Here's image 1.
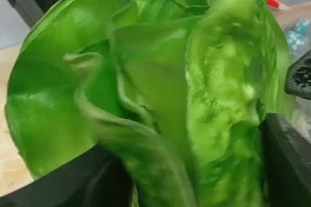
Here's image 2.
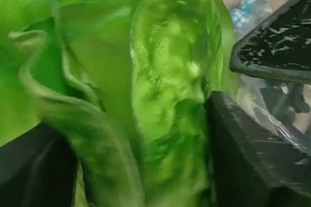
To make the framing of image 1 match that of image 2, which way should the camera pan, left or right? Right.
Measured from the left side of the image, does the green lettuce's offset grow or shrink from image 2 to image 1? Grow.
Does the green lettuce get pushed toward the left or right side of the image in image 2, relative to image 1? Left.
